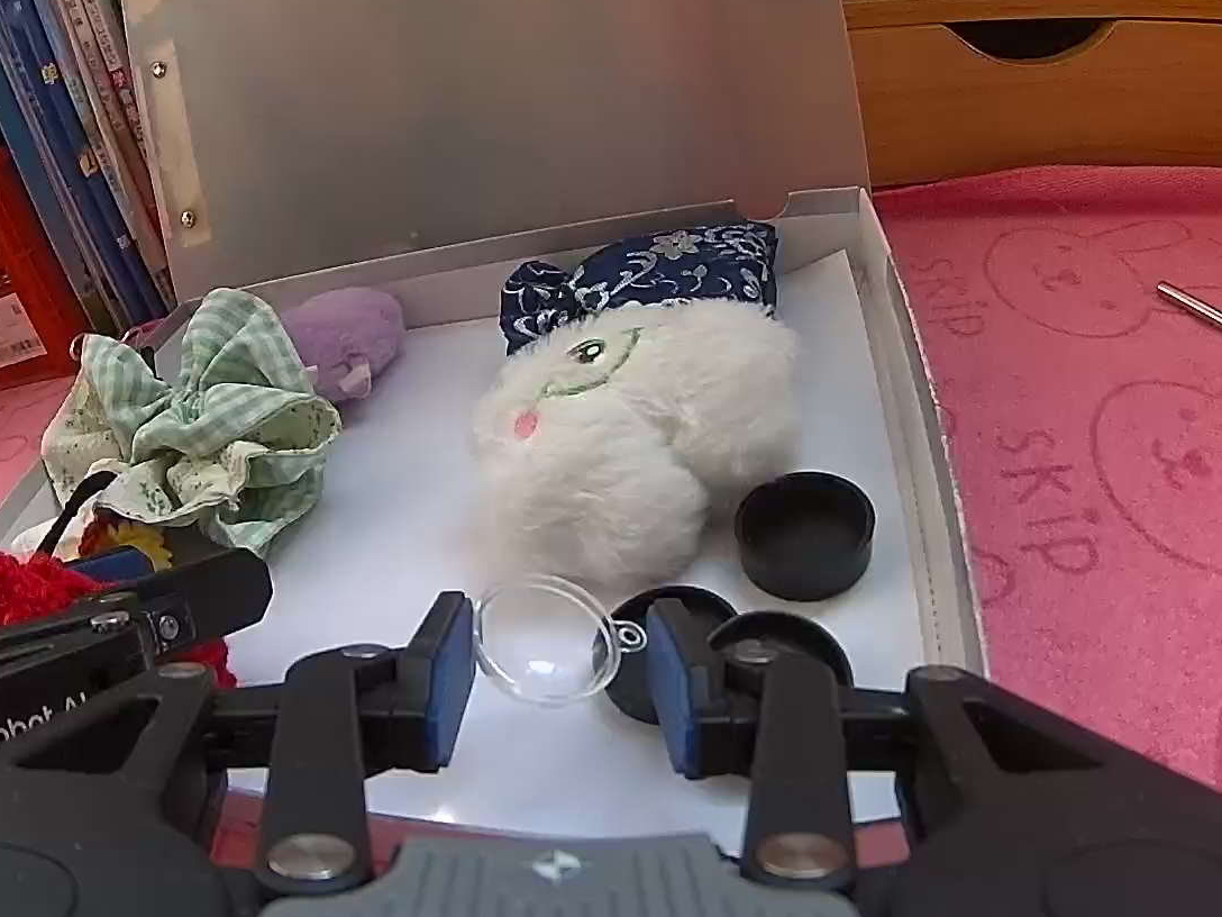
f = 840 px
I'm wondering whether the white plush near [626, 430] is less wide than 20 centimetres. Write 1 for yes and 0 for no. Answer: 1
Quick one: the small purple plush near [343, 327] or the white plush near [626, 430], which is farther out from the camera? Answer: small purple plush
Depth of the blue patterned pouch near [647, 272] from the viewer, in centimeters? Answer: 26.3
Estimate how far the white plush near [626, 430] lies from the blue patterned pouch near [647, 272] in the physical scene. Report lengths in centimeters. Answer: 8.1
